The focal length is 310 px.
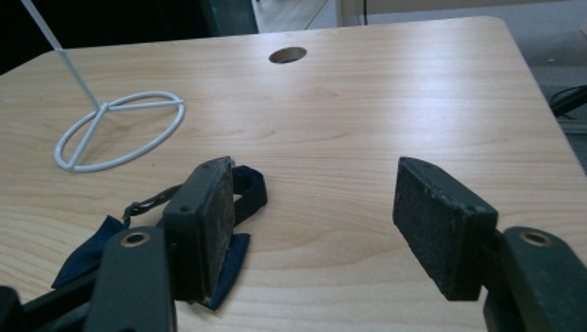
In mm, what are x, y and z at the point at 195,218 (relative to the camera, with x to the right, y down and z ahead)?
(-22, 12, 70)

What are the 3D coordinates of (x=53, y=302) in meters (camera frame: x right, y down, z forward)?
(-0.048, 0.027, 0.062)

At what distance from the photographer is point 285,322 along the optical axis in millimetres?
157

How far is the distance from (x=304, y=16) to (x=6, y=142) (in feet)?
8.386

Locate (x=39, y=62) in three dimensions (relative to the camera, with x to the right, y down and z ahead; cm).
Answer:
(-48.3, -19.7, 58.0)

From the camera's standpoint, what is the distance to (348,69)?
34.4 cm

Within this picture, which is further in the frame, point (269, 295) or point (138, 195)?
point (138, 195)

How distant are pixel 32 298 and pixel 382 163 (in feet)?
0.809

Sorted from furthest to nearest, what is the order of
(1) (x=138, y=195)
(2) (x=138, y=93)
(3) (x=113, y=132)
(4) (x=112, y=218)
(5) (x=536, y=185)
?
(2) (x=138, y=93)
(3) (x=113, y=132)
(1) (x=138, y=195)
(4) (x=112, y=218)
(5) (x=536, y=185)

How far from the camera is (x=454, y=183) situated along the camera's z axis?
0.271 ft

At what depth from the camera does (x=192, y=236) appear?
0.071m

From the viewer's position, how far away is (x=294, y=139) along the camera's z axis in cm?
26.6

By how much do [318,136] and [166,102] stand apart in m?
0.179

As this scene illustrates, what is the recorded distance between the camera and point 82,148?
289 millimetres

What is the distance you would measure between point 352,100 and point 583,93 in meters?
1.230

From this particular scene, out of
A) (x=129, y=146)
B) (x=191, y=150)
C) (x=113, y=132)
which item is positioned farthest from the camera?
(x=113, y=132)

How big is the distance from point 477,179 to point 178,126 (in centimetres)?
26.6

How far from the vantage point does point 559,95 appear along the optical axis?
129.4cm

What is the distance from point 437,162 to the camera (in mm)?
220

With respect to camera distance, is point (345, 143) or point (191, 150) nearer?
point (345, 143)

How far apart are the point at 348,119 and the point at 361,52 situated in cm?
13.8

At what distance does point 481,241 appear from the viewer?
0.070 metres

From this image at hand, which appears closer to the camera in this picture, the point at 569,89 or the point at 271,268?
the point at 271,268
